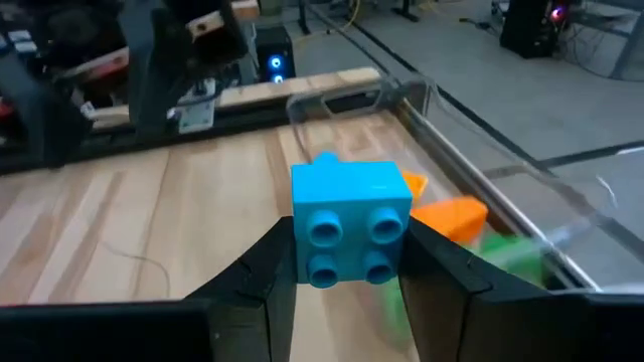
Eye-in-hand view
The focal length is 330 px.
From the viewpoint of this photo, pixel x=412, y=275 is 0.09 metres away.
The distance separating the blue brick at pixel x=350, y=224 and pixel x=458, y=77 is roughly 2.82 metres.
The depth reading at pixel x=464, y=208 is 0.30 metres.
